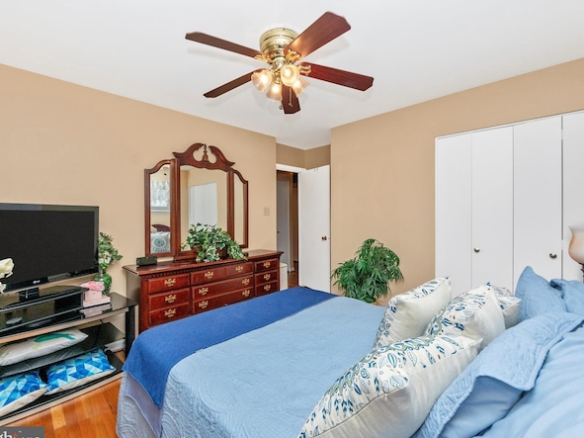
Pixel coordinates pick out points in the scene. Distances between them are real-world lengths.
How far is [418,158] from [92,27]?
3.10 meters

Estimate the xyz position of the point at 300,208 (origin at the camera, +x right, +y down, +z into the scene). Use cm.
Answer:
(14, -19, 482)

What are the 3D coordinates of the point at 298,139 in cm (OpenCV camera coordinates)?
(10, -126, 457)

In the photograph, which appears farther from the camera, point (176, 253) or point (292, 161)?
point (292, 161)

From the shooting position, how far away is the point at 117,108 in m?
2.82

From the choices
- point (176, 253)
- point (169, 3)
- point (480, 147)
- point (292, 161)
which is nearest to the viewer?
point (169, 3)

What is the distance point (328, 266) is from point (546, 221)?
2550 mm

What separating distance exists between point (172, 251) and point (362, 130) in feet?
9.01

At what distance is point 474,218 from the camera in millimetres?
2660

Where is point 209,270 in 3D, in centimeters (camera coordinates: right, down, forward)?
(-88, 55, 307)

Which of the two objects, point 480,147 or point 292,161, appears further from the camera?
point 292,161

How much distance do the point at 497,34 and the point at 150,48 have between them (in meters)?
2.43

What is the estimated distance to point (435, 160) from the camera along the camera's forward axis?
2.94 metres

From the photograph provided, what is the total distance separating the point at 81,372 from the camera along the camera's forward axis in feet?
7.04

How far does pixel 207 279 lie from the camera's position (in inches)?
120

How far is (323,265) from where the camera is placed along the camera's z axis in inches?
174

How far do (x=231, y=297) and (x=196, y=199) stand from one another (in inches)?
48.4

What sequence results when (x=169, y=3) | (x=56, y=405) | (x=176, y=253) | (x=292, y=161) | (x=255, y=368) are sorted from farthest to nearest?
(x=292, y=161)
(x=176, y=253)
(x=56, y=405)
(x=169, y=3)
(x=255, y=368)

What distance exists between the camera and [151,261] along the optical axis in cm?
289

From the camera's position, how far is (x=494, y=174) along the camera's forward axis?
256 cm

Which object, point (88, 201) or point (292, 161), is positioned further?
point (292, 161)

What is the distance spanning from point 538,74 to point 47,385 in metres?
4.56

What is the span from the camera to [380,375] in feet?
2.52
